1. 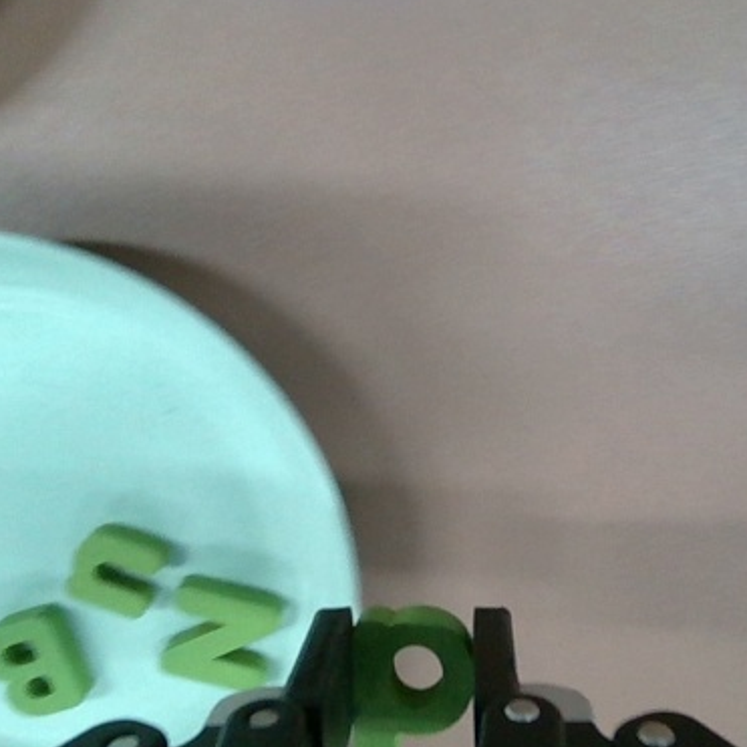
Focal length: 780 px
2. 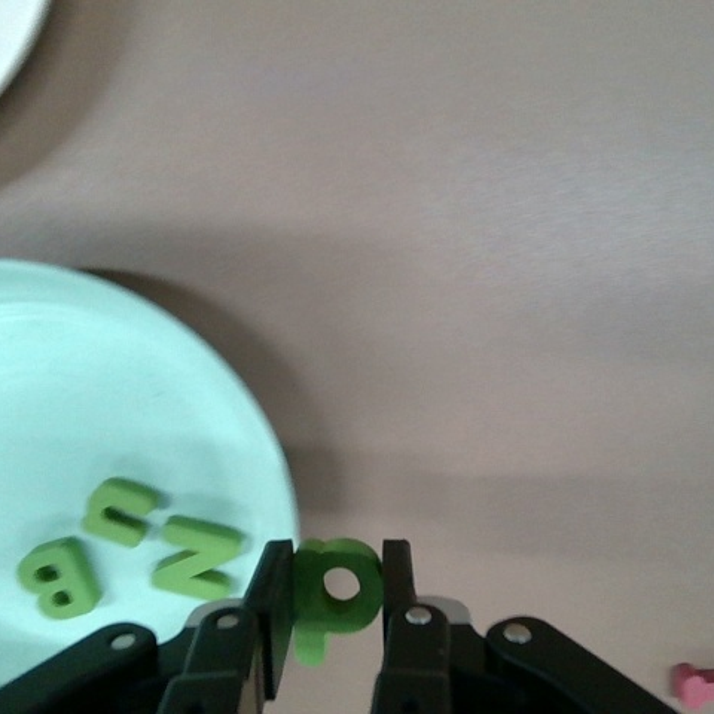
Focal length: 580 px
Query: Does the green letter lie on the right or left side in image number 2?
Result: left
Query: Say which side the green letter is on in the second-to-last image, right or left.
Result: left
